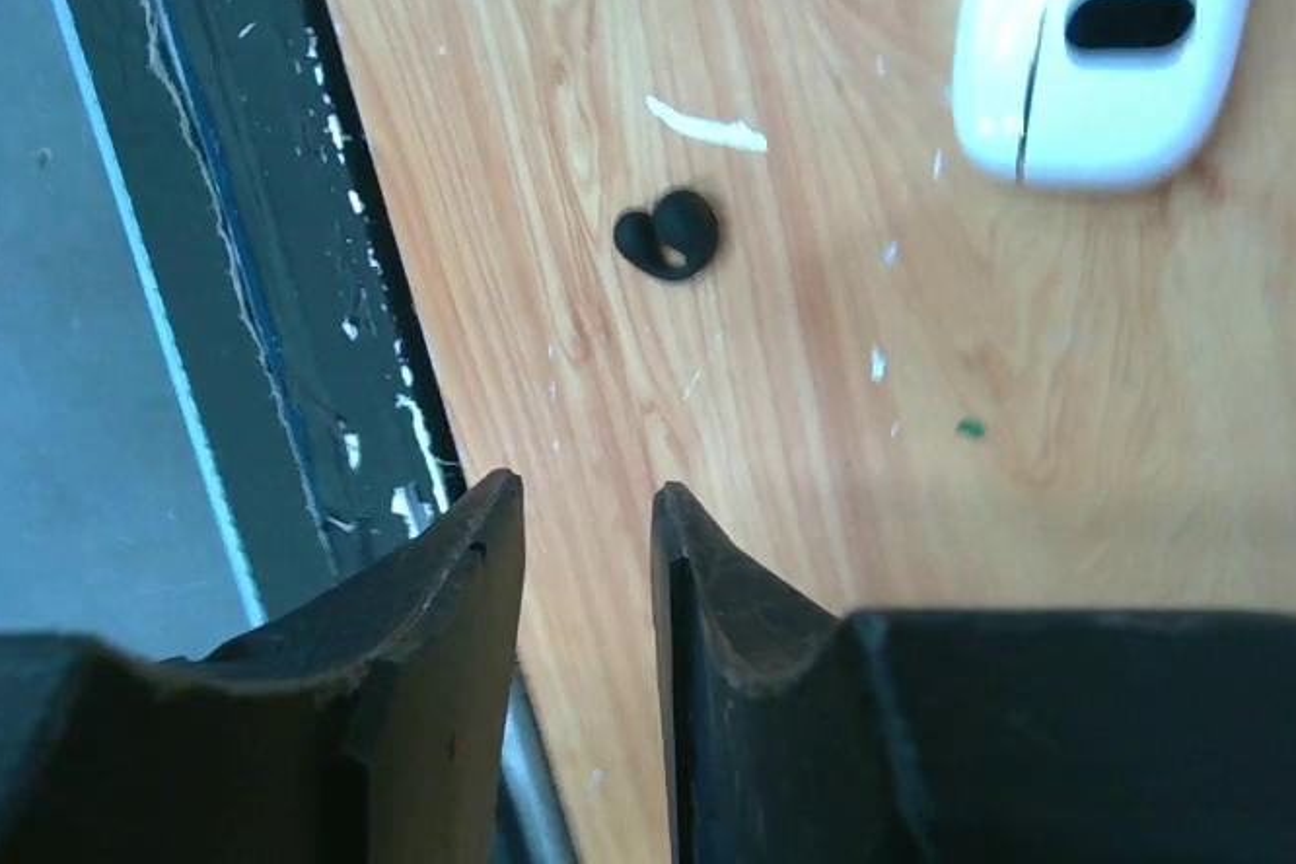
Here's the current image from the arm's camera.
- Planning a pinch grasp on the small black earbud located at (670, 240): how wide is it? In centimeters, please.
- Roughly 2.5 centimeters
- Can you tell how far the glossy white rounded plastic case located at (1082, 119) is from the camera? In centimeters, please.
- Roughly 14.6 centimeters
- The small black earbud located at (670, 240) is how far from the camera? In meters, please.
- Roughly 0.203 meters
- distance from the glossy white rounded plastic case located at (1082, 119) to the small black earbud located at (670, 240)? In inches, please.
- Roughly 3.6 inches
